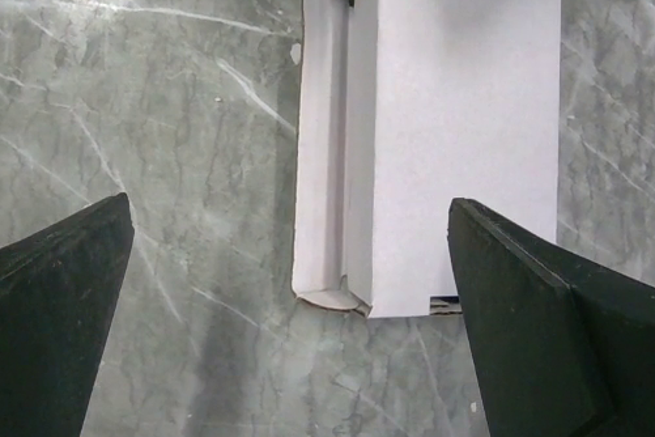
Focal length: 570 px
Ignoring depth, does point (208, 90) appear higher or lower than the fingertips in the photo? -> higher
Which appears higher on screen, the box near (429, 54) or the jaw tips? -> the box near (429, 54)
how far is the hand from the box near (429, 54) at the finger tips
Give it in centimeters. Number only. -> 9.6
